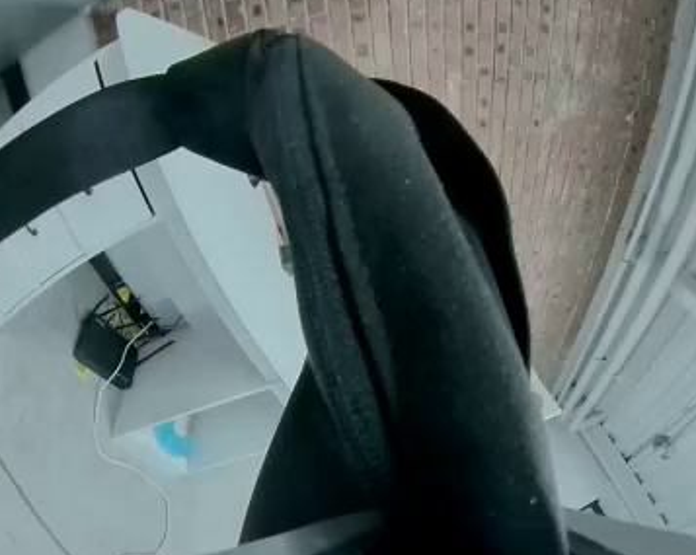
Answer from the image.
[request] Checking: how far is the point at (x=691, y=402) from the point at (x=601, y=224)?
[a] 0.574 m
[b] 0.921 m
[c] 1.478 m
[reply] c
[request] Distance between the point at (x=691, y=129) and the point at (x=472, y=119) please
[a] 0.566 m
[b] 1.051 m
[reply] b
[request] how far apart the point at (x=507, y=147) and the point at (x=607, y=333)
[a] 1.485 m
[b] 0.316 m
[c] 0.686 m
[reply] a
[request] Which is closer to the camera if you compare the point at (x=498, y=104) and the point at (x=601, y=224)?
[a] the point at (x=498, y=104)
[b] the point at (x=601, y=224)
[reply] a
